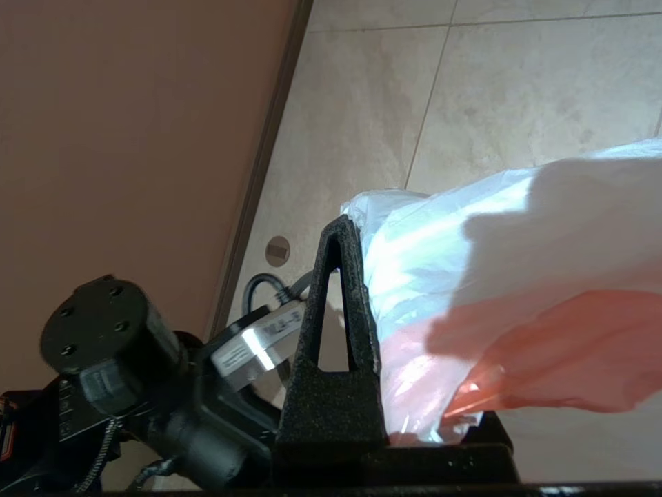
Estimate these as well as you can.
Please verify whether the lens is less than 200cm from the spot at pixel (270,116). Yes
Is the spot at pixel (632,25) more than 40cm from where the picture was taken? Yes
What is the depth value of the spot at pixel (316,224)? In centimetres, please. That's 75.5cm.
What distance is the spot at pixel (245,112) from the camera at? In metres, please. About 0.760m.
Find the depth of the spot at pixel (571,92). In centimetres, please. 54.8cm or so.
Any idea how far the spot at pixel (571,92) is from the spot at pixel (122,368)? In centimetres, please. Best guess: 57.5cm.
